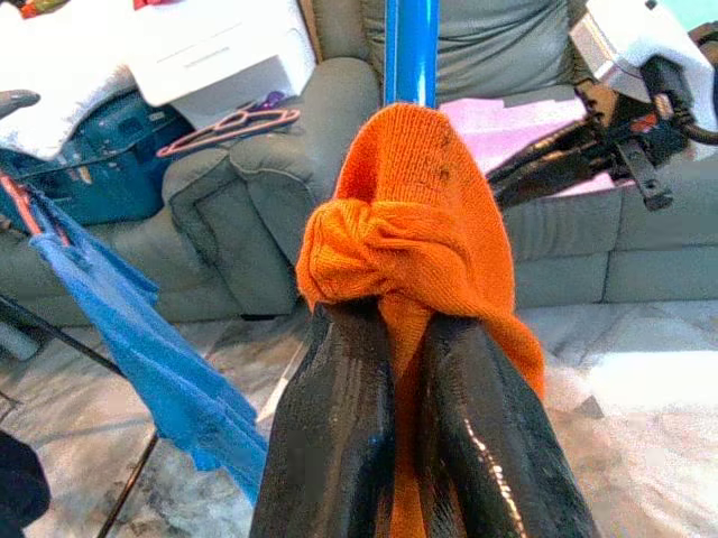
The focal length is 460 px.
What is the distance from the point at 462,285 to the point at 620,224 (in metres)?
0.87

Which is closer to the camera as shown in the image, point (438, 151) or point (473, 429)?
point (473, 429)

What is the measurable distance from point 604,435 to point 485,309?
92.2cm

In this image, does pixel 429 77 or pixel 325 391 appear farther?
pixel 429 77

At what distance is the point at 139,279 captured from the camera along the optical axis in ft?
2.36

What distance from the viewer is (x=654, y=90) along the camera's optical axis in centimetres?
18.2

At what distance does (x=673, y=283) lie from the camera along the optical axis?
925 mm

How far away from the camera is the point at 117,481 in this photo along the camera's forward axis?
1.02 metres

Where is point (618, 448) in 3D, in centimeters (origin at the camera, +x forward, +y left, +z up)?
(80.8, -47.0, -33.0)

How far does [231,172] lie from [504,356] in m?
0.97

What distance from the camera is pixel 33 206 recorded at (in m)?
0.58

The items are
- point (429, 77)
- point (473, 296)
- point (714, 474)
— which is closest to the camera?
point (473, 296)

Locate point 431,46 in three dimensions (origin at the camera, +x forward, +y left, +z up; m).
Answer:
(0.120, -0.019, 0.059)

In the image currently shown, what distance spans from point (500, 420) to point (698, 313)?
1130 millimetres

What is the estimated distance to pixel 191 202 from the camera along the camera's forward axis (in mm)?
1003

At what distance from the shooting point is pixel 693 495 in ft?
2.40

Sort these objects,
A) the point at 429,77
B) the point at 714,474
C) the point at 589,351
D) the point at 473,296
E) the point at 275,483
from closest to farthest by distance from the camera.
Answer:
1. the point at 275,483
2. the point at 473,296
3. the point at 429,77
4. the point at 714,474
5. the point at 589,351

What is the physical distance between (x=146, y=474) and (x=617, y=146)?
1.13 metres

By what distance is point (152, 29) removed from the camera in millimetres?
975

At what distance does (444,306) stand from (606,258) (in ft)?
3.13

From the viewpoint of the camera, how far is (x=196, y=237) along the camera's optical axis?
1053 mm

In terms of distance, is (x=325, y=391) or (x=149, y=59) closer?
(x=325, y=391)

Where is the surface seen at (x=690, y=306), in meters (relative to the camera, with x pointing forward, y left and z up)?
(0.958, -0.712, -0.085)
